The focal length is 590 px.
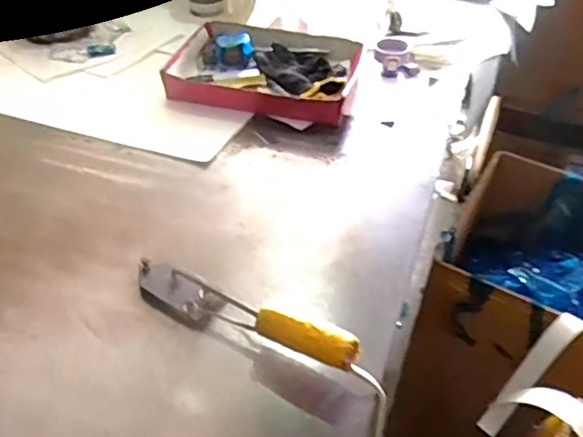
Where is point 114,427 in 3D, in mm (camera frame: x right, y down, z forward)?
(-162, 190, 536)

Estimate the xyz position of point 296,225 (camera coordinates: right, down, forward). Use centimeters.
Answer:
(0.7, 0.9, 74.7)

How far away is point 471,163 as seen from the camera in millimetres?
2117

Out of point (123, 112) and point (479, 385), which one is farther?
point (479, 385)

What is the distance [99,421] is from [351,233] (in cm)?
36.0

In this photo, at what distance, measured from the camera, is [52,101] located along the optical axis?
0.965 m

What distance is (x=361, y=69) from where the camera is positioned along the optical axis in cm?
109.2

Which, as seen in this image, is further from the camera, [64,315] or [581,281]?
[581,281]

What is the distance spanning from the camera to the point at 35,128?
0.902 meters

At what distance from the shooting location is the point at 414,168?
0.852 meters

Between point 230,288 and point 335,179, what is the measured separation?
0.825 ft

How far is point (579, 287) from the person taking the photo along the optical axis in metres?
1.166

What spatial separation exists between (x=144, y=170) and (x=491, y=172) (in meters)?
0.780

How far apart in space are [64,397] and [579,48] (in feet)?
5.272

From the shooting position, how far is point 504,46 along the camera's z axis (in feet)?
4.246

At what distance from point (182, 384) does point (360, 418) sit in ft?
0.571

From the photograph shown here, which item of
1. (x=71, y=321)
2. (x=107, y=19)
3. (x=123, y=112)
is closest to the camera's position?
(x=71, y=321)

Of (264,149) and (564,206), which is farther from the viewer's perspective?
(564,206)

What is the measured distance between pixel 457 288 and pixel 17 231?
0.703m

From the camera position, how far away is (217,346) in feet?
1.986

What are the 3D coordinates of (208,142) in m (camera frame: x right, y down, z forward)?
(-0.124, -0.114, 0.880)

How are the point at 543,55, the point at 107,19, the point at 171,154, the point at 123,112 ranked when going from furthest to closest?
1. the point at 543,55
2. the point at 107,19
3. the point at 123,112
4. the point at 171,154

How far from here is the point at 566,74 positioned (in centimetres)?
170.4
